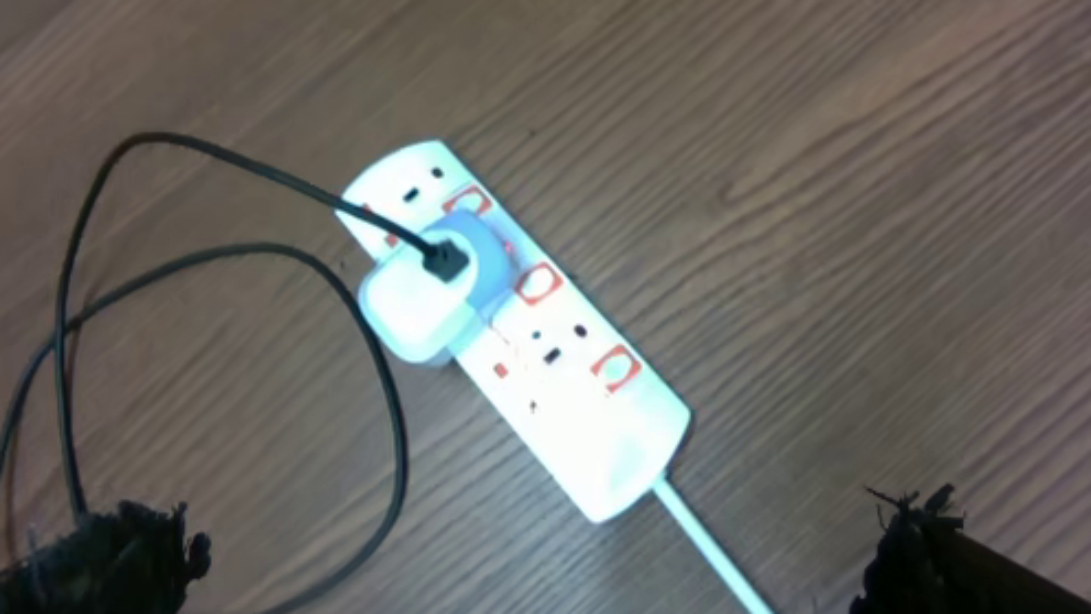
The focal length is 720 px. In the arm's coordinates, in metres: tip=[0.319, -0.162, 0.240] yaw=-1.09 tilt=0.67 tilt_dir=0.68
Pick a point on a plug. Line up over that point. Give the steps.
Plug: at (436, 293)
Going straight down, the gripper lands at: (612, 477)
Gap right in the image ≈ -0.073 m
Gap up in the image ≈ 0.076 m
Image right, in the arm's axes = (cos(yaw), sin(yaw)) = (cos(-1.09), sin(-1.09)) = (0.462, -0.887)
Image up, in the arm's axes = (-sin(yaw), cos(yaw)) = (0.887, 0.462)
Move = gap right × image right + gap up × image up = -0.073 × (0.462, -0.887) + 0.076 × (0.887, 0.462) = (0.034, 0.100) m
New position = tip + move = (0.319, -0.162) + (0.034, 0.100) = (0.353, -0.062) m
Length of the move = √(0.034² + 0.100²) = 0.106 m
Lined up before moving (within 0.02 m)? 0.106 ≥ 0.02, so no
